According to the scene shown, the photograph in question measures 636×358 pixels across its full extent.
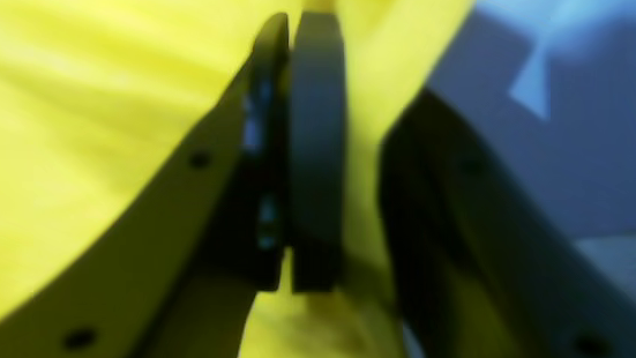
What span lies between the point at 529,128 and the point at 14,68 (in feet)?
0.374

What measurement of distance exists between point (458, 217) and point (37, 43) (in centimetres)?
10.7

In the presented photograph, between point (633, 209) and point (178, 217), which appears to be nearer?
point (178, 217)

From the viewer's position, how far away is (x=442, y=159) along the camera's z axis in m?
0.086

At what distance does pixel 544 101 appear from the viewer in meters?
0.124

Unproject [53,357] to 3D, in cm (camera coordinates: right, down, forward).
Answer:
(-2.3, 1.5, 5.8)

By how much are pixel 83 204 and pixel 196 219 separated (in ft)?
0.296

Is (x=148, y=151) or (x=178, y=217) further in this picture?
(x=148, y=151)

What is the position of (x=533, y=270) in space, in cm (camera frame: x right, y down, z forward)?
(2.3, 1.0, 6.8)

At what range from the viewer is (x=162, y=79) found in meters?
0.135

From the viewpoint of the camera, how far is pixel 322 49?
0.296ft

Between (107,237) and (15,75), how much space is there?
8.9cm

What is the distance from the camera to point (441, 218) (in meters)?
0.078

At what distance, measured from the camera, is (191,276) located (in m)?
0.069

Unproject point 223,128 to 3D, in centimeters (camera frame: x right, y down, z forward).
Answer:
(-1.3, -0.7, 9.0)

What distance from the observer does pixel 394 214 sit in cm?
9.3

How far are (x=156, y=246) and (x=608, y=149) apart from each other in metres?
0.094

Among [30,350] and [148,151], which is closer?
[30,350]

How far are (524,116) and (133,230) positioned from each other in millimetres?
84

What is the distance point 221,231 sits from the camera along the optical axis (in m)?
0.079

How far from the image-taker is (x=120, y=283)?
0.219ft
